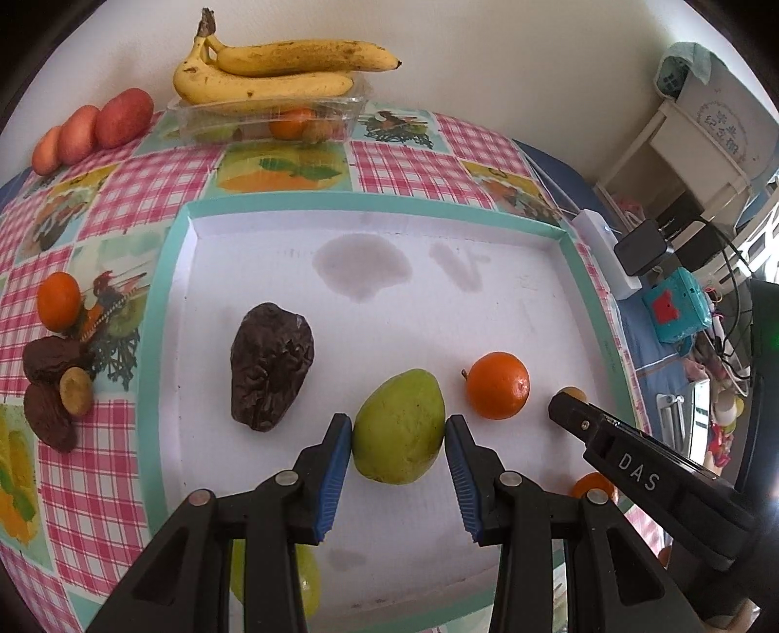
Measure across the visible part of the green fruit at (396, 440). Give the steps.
Physical size ≈ 4.8 cm
Edge pixels: (390, 483), (408, 370)
Size in the image = √((408 − 390)² + (483 − 370)²) = 114 px
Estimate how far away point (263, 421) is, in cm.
11.7
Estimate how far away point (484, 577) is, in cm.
12.8
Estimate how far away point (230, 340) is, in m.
0.14
